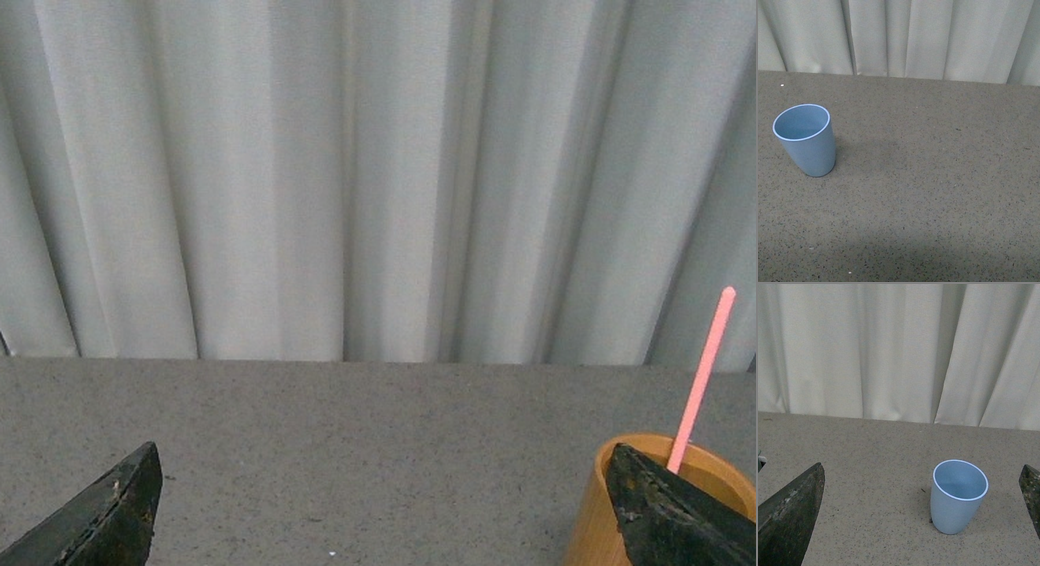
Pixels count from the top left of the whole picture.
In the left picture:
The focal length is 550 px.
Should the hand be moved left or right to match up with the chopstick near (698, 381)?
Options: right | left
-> right
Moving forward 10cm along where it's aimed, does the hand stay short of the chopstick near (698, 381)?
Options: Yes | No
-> Yes
